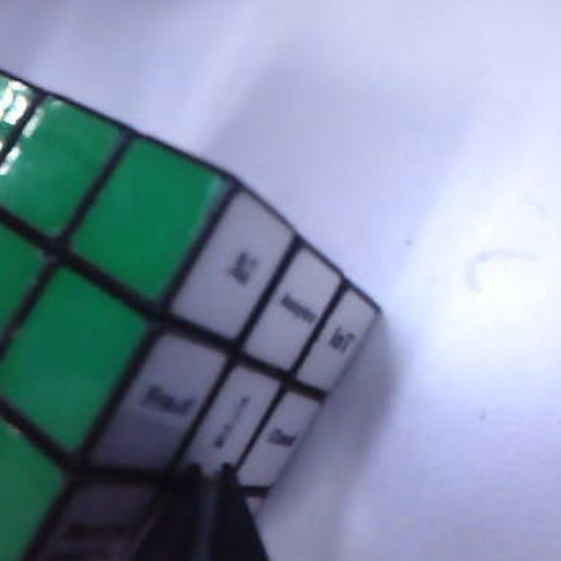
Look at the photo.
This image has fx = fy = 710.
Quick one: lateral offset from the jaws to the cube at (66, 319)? 0.6 inches left
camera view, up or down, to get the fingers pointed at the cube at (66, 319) Up
